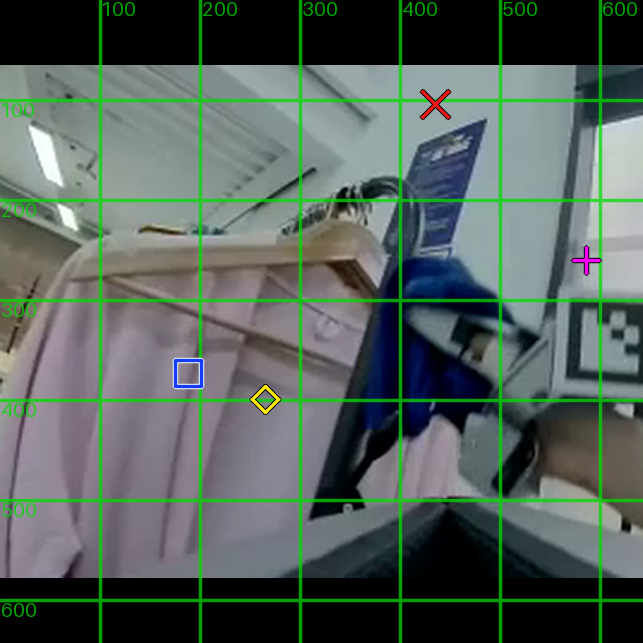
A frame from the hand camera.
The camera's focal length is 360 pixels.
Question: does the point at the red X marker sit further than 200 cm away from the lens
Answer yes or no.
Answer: No.

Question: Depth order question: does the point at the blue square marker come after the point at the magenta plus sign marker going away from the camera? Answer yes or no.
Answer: No.

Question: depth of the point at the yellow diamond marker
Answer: The camera is separated from the point at the yellow diamond marker by 35.9 cm.

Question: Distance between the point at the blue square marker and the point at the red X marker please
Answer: As the crow flies, the point at the blue square marker to the point at the red X marker is 137.4 cm.

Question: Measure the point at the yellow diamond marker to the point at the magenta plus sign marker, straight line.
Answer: The Euclidean distance from the point at the yellow diamond marker to the point at the magenta plus sign marker measures 103.5 cm.

